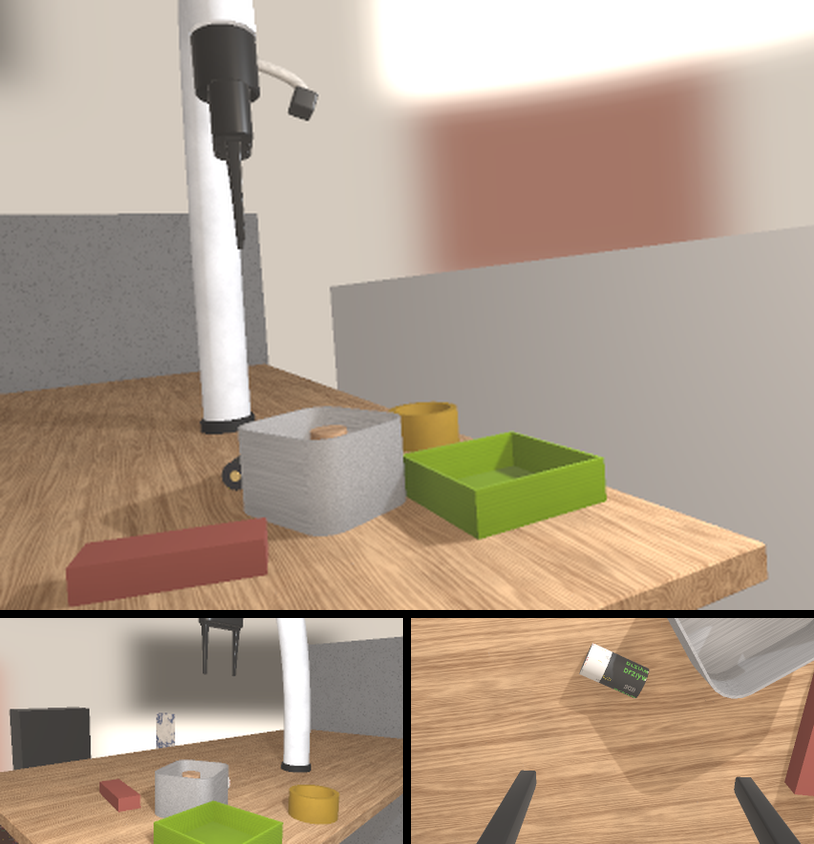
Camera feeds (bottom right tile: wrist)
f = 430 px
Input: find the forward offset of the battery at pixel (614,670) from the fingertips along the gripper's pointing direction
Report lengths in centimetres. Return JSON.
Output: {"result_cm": 24}
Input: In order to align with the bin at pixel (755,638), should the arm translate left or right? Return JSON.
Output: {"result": "right"}
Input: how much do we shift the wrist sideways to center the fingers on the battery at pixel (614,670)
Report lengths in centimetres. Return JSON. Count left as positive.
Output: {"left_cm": 1}
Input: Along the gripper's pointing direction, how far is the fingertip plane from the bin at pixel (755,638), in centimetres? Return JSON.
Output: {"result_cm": 28}
